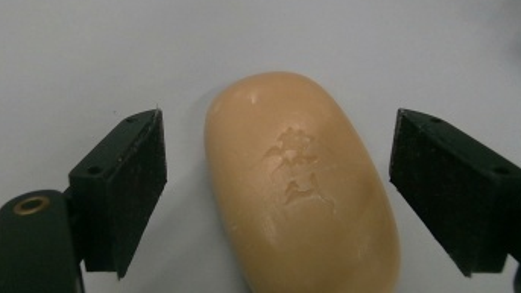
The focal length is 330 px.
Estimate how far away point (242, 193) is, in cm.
10.9
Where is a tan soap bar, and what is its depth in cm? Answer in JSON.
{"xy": [306, 213], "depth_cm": 10.3}
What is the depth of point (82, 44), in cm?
15.8
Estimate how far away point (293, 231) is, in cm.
10.2
